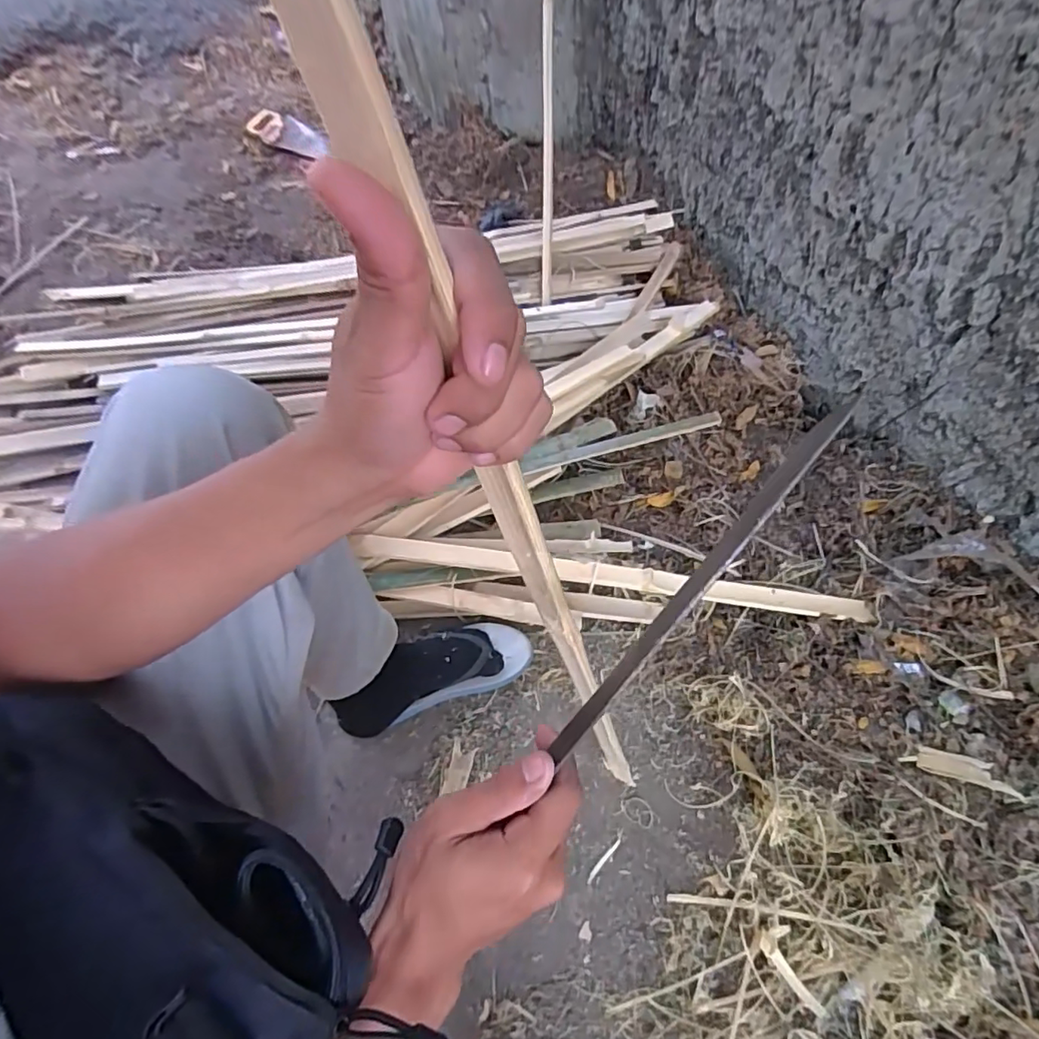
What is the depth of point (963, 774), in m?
0.668
